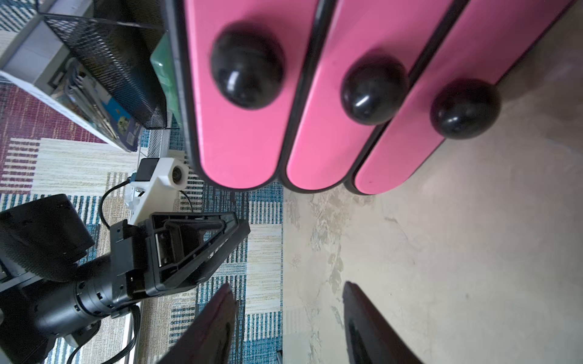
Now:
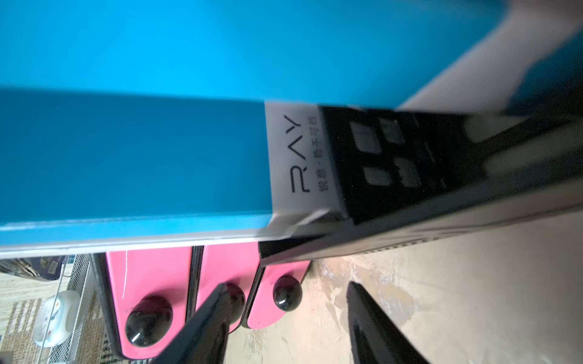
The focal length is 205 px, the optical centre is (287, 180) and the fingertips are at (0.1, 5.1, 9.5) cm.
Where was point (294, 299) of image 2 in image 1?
[483, 115]
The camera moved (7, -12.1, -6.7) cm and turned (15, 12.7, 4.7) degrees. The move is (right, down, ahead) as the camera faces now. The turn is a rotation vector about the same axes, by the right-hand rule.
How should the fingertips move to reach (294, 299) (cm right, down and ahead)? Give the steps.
In image 1: (483, 115)
Lens distortion: small
With the camera's turn undone = (483, 115) rotated by (-15, -12.7, -4.7) degrees = (401, 165)
Parallax in y = 165 - 299 = -134 px
Pixels from centre = 165 - 180 = -15 px
Depth = (focal length * move down - pixels from centre * move ahead) / parallax = (205 * (-12.1) - (-15) * (-6.7)) / (-134) = (-2480.5 - 100.5) / (-134) = -2581 / (-134) = 19.3 cm
Right of the camera ~ 0.7 cm
Down from the camera ~ 10.5 cm
From the fingertips = (right, down, depth) - fingertips = (0.7, 10.5, 19.3) - (0.1, 5.1, 9.5) = (0.6, 5.4, 9.8) cm
Between the fingers? no
